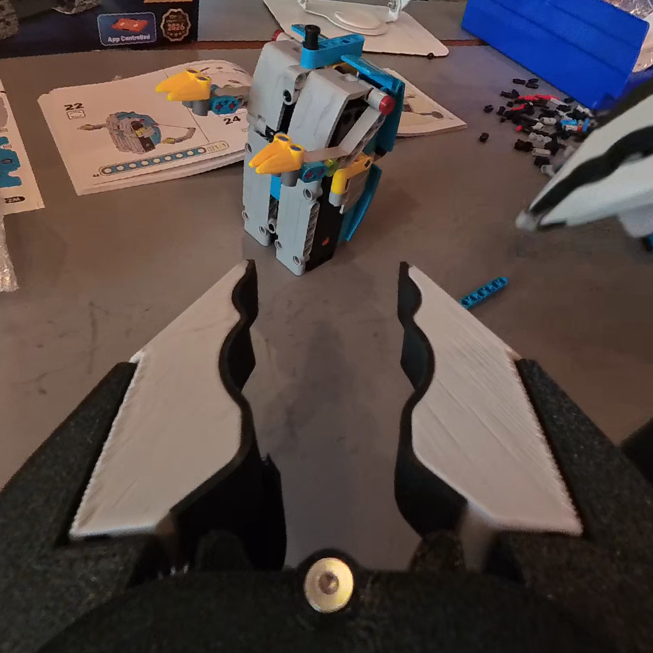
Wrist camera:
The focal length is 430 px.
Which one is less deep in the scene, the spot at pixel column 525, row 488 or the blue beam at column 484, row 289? The spot at pixel column 525, row 488.
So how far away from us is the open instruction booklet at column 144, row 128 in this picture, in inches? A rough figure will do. 13 in.
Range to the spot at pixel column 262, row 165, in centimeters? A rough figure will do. 16 cm.
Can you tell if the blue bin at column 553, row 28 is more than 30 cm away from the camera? Yes.
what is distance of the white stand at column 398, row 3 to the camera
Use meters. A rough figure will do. 0.57 m.
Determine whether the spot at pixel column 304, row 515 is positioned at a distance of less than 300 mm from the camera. Yes.
